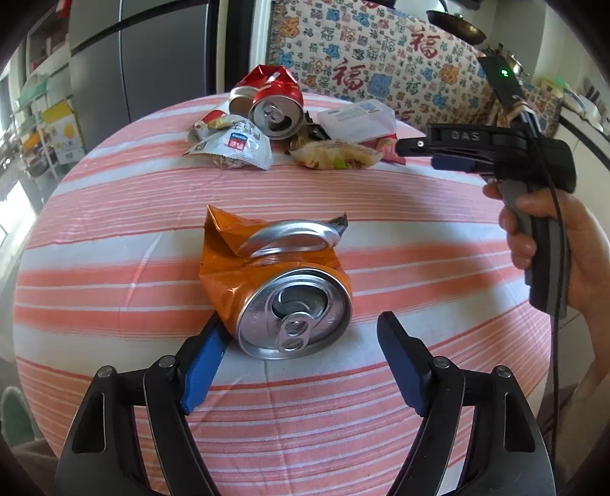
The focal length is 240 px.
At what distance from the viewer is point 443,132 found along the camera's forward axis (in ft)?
0.45

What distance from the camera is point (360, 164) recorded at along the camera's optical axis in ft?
0.76

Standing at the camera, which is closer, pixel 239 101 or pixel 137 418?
pixel 137 418

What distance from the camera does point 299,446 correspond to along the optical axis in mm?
84

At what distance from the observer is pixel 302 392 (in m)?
0.10

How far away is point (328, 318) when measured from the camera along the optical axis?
0.357 ft

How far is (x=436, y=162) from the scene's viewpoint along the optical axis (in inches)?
9.08

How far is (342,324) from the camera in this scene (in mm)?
112

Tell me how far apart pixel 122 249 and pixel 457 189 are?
377 mm

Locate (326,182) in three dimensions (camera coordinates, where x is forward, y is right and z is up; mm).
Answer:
(212, 22, 65)

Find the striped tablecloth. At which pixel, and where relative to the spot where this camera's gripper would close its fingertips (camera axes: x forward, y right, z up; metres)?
[114,267], offset (-0.005, -0.132, 0.025)

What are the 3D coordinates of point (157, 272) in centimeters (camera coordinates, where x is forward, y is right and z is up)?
(13.1, -9.4, -1.2)

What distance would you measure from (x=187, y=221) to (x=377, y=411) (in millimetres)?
177

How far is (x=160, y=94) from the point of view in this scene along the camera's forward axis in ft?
2.12

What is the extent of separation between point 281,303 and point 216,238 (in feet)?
0.15

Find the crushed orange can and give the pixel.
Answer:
[282,293]

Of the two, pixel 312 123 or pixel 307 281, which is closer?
pixel 307 281

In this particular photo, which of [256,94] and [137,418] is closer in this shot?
[137,418]

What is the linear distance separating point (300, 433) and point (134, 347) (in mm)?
99
